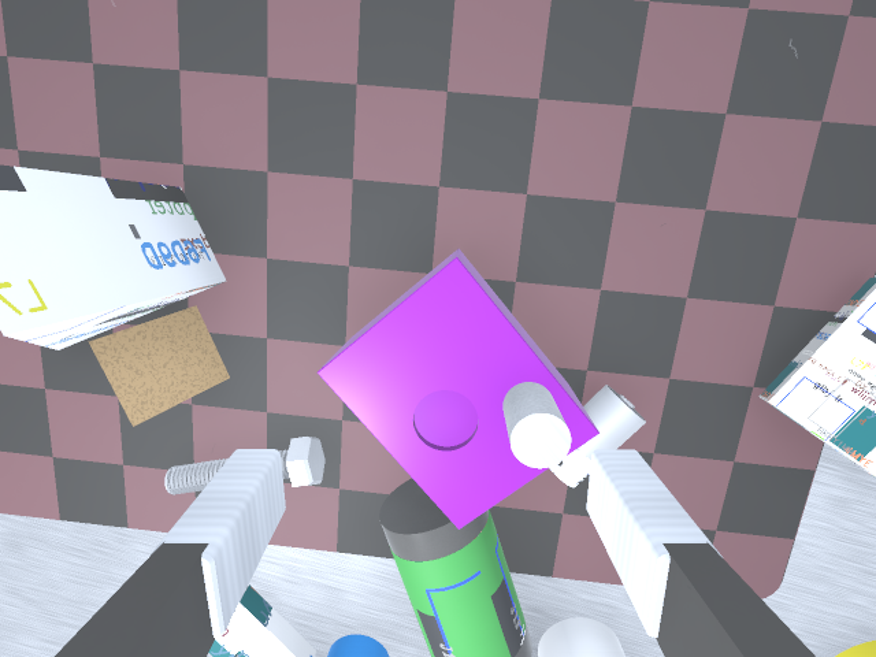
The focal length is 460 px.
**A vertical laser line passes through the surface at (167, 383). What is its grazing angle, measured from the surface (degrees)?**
28

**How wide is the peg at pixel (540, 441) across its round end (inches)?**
0.8

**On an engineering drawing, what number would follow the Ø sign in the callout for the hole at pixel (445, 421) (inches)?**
1.1

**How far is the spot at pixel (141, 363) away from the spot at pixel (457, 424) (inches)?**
6.1

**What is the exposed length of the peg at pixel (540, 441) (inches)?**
1.2

